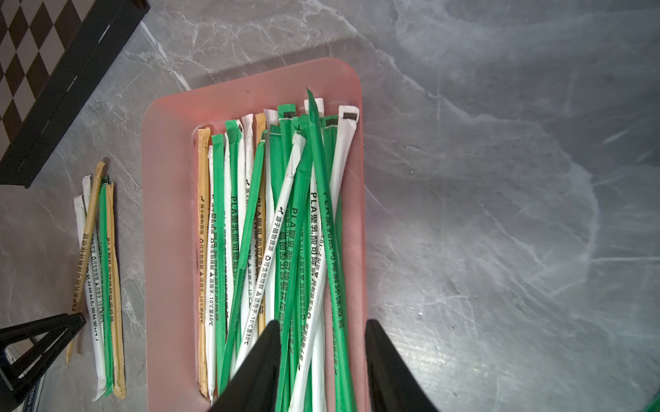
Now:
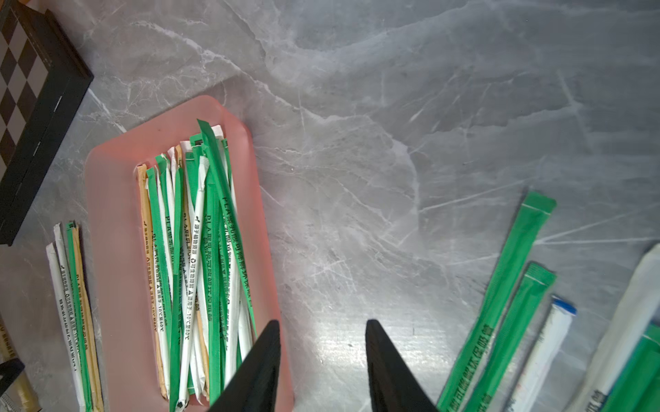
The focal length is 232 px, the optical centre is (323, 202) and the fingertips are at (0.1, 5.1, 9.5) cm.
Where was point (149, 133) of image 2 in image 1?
[230, 93]
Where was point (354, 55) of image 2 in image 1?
[534, 39]
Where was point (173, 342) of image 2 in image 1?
[226, 343]
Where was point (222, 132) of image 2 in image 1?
[323, 107]
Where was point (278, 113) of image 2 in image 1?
[403, 97]
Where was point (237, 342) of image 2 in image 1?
[310, 362]
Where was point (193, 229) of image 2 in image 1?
[271, 220]
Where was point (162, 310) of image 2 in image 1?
[214, 303]
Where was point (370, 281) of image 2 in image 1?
[499, 329]
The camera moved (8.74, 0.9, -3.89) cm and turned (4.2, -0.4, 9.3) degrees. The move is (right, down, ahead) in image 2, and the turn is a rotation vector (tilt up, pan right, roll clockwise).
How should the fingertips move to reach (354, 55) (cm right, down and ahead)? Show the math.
In image 1: (534, 39)
Lens distortion: small
Without the rotation = (534, 39) rotated by (-4.2, 0.4, -9.3) degrees = (499, 32)
Parallax in x = 499 − 354 = 145 px
Pixels from centre = 499 − 323 = 176 px
Depth = (focal length × move right − pixels from centre × move ahead) / parallax = (232 × 8.74 − 176 × (-3.89)) / 145 = (2027.68 − (-684.64)) / 145 = 2712.32 / 145 = 18.7 cm
Right of the camera ≈ 2.5 cm
Down from the camera ≈ -11.1 cm
From the fingertips = (right, down, depth) − fingertips = (2.5, -11.1, 18.7) − (0.1, 5.1, 9.5) = (2.4, -16.2, 9.2) cm
Is that point where the fingertips would close? no
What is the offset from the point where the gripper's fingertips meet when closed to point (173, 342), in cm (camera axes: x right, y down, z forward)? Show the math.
In image 1: (226, 343)
Lens distortion: small
Without the rotation = (226, 343) rotated by (-4.2, 0.4, -9.3) degrees = (250, 382)
Parallax in x = 250 − 173 = 77 px
Pixels from centre = 250 − 323 = -73 px
Depth = (focal length × move right − pixels from centre × move ahead) / parallax = (232 × 8.74 − (-73) × (-3.89)) / 77 = (2027.68 − 283.97) / 77 = 1743.71 / 77 = 22.6 cm
Right of the camera ≈ -14.6 cm
Down from the camera ≈ 12.8 cm
From the fingertips = (right, down, depth) − fingertips = (-14.6, 12.8, 22.6) − (0.1, 5.1, 9.5) = (-14.7, 7.7, 13.1) cm
Is that point where the fingertips would close? no
